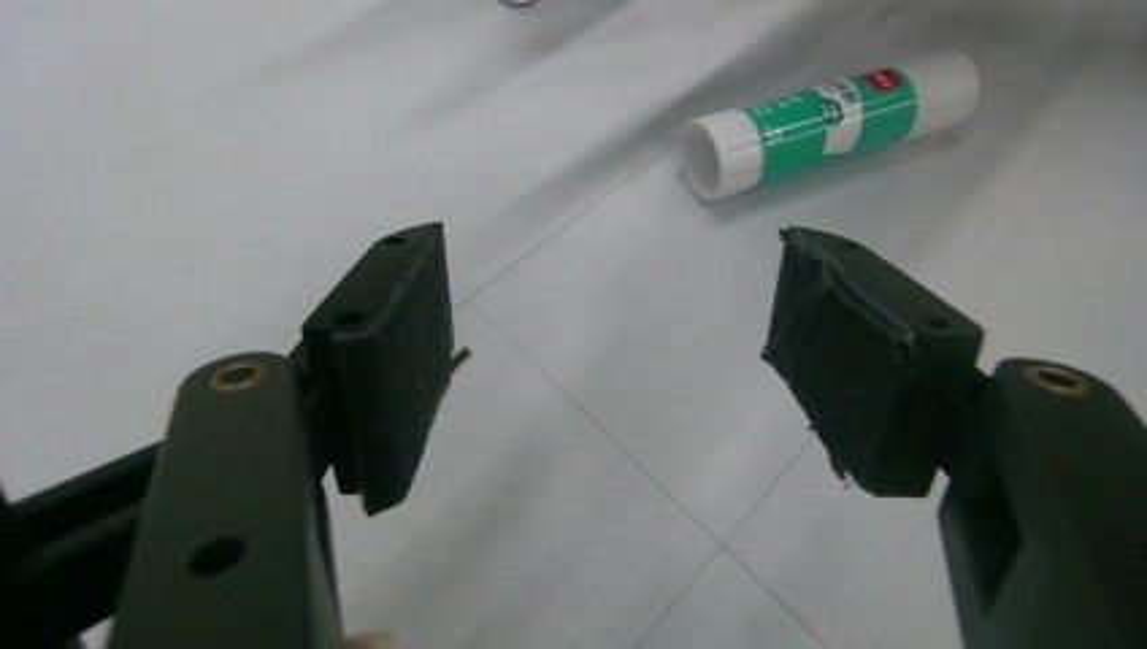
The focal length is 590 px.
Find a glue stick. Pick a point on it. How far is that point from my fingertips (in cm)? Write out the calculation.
Where the fingertips would meet: at (599, 299), depth ~ 10.8 cm
Glue stick: at (753, 144), depth ~ 17.0 cm
Forward = object depth - fingertip depth = 17.0 - 10.8 = 6.2 cm
Right of the fingertips ~ 4.7 cm
Down from the fingertips ~ -4.8 cm
Distance = sqrt(forward**2 + right**2 + down**2) = sqrt(6.2**2 + 4.7**2 + (-4.8)**2) = 9.1 cm
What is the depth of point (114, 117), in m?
0.196
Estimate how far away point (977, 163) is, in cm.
20.1
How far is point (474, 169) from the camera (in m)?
0.191
